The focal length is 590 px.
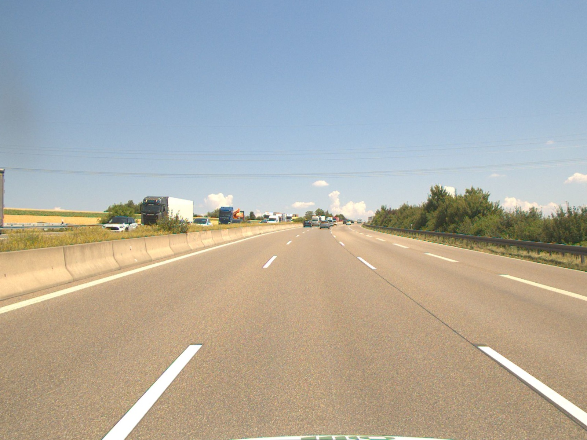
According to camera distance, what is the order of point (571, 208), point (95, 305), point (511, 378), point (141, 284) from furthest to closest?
point (571, 208) → point (141, 284) → point (95, 305) → point (511, 378)

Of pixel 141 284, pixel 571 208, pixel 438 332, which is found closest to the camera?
pixel 438 332

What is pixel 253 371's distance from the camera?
20.0 ft

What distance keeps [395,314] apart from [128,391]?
18.0 feet

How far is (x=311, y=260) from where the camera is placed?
75.5 feet

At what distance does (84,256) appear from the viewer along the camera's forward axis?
15271 millimetres

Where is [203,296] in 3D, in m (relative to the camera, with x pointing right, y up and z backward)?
(-1.82, -1.47, -12.04)

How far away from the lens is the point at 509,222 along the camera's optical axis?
136ft

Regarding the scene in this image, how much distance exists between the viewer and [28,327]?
27.6ft

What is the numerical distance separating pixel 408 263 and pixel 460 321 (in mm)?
13597

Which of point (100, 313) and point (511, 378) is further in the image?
point (100, 313)

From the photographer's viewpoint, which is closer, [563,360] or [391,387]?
[391,387]

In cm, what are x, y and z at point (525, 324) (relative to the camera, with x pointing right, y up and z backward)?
(364, -157, -919)

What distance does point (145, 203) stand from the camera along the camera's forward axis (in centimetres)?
7058

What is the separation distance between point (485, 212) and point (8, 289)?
154 feet

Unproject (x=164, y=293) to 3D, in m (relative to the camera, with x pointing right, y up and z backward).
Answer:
(-2.68, -1.47, -12.50)

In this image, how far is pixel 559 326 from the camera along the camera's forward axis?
9095 mm

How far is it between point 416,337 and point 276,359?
2.28 metres

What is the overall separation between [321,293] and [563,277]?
347 inches

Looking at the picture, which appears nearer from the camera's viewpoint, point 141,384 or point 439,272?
point 141,384

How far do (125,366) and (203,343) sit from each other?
4.32 ft

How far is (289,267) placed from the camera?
64.9 ft

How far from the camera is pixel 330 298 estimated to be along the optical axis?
1214 cm
